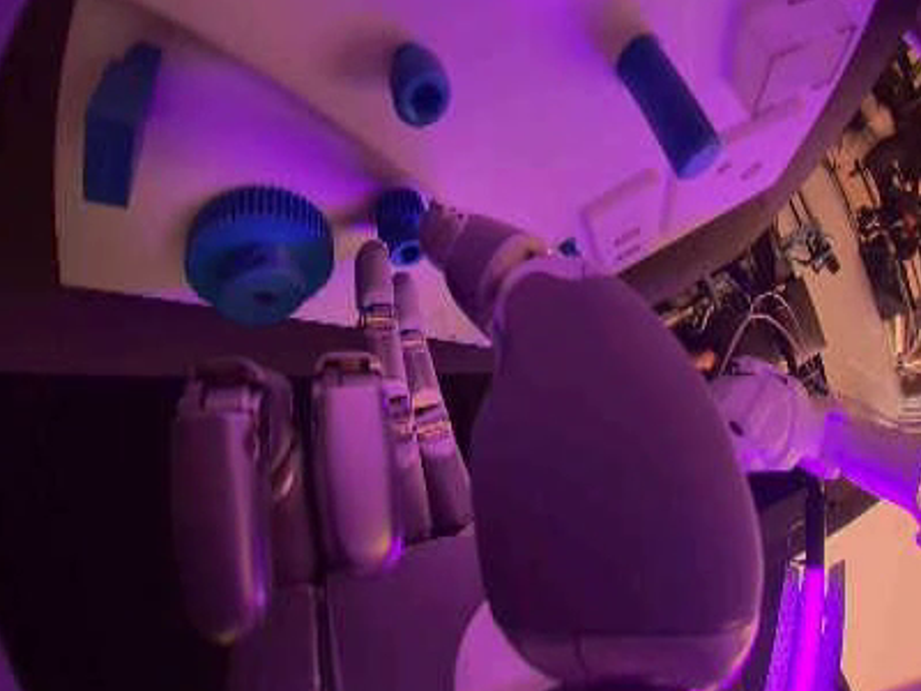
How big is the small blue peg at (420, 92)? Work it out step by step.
Actual size ≈ 1.6 cm
Edges: (415, 45), (425, 125)
Apparent size = √((425 - 415)² + (125 - 45)²) = 81 px
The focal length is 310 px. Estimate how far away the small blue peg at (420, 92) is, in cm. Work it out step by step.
Distance from the camera = focal length · actual size / apparent size = 310 · 1.6 / 81 = 6.1 cm
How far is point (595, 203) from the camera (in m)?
0.173
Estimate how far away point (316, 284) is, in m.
0.120
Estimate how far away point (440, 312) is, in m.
0.237
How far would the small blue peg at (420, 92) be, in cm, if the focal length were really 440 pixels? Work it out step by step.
Distance from the camera = focal length · actual size / apparent size = 440 · 1.6 / 81 = 8.7 cm
